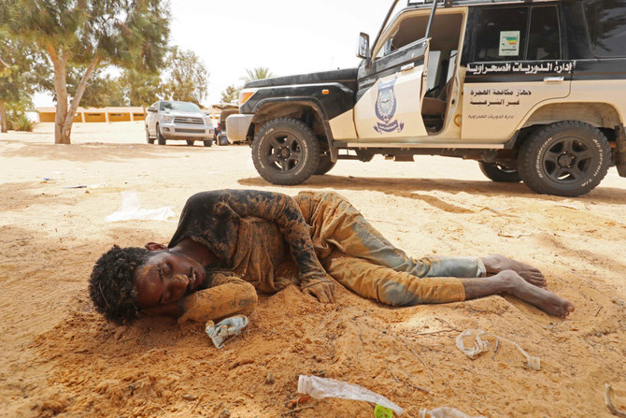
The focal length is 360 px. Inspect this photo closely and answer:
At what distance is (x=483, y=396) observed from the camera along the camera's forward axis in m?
1.36

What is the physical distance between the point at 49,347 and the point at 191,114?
1435cm

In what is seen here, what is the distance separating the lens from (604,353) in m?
1.68

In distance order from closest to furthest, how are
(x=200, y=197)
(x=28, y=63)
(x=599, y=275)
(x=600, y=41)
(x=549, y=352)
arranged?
(x=549, y=352)
(x=200, y=197)
(x=599, y=275)
(x=600, y=41)
(x=28, y=63)

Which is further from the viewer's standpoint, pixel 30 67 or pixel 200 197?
pixel 30 67

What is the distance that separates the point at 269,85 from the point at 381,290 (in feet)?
15.5

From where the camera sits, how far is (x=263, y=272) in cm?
225

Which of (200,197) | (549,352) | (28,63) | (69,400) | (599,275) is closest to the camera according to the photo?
(69,400)

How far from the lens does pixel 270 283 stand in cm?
225

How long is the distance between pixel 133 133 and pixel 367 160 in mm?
21551

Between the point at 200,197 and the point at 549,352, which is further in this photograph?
the point at 200,197

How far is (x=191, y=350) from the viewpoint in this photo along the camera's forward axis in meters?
1.72

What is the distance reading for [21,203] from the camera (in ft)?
14.9

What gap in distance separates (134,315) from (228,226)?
0.66 m

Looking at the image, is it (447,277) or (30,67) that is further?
(30,67)

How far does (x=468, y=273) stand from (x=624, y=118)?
4.07 meters

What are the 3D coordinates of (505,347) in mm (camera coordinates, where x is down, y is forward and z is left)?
(633, 1661, -884)

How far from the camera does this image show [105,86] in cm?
2367

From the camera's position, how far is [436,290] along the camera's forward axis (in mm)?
2121

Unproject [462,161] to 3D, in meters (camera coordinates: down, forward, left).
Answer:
(-1.46, 11.10, -4.56)

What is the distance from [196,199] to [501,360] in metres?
1.73

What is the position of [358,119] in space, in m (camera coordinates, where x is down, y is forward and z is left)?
(-1.37, 5.55, -0.69)

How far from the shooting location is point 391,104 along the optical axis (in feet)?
16.7
